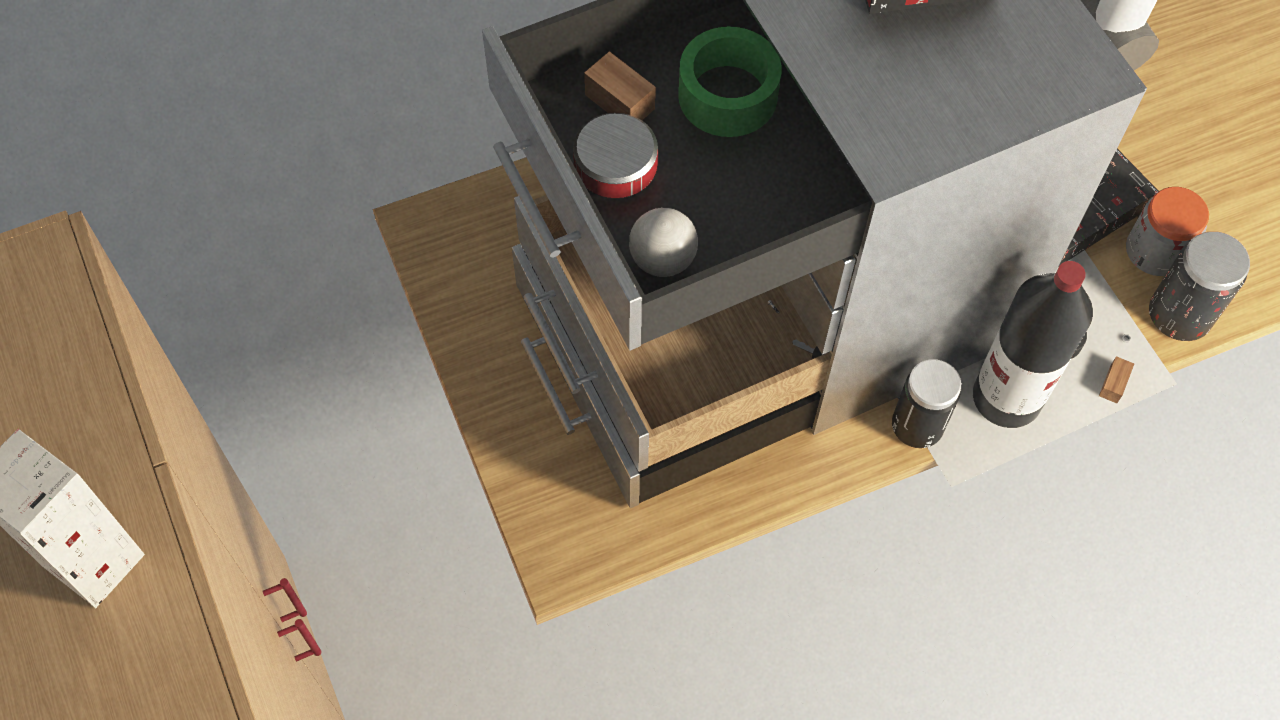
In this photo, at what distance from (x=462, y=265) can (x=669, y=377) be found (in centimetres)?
36.0

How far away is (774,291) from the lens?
6.184ft

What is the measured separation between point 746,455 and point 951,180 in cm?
54.1

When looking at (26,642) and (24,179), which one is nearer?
(26,642)

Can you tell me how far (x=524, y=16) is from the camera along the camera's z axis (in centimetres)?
323.8

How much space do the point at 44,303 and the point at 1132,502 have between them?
6.245 ft

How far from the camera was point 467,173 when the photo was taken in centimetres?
306.5

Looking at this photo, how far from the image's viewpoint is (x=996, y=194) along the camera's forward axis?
5.099ft

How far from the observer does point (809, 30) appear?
153.6cm

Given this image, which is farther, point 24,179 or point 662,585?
point 24,179

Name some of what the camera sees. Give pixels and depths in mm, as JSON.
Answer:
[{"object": "jar", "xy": [1166, 229], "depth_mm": 1943}, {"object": "block", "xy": [1116, 380], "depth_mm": 1936}]

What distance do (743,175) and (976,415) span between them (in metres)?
0.540

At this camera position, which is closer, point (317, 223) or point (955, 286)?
point (955, 286)

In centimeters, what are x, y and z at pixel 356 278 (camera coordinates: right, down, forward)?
(-53.8, -15.5, 295.8)

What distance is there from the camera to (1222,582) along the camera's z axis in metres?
2.705

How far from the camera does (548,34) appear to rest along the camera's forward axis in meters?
1.581

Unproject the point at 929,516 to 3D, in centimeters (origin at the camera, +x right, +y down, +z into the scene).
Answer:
(51.1, 27.6, 275.4)

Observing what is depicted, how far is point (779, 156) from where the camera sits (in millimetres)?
1592
